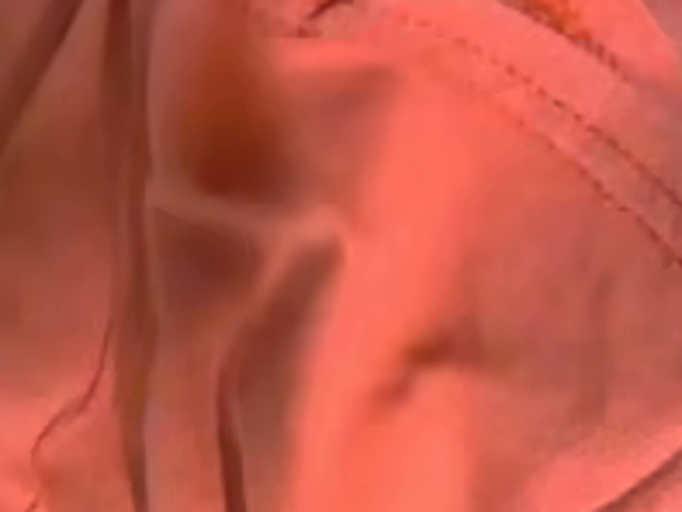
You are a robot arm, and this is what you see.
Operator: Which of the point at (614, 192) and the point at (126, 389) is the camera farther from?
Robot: The point at (126, 389).
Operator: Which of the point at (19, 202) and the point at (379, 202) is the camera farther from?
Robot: The point at (19, 202).
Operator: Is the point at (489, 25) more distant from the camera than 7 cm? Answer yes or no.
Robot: Yes.
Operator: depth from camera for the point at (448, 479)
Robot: Approx. 17.8 cm.
